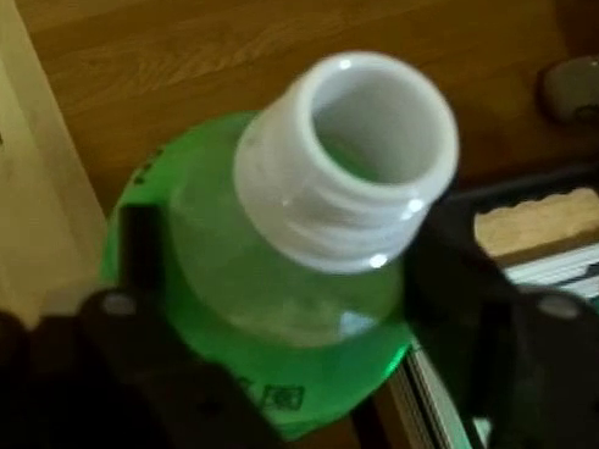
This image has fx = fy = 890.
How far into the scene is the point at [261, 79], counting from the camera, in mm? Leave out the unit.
1670
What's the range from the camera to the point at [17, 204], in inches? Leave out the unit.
18.6
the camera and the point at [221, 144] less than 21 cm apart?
Yes
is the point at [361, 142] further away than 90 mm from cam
Yes
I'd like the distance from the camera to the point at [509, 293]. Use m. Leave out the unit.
0.140
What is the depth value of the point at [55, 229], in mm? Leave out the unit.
477
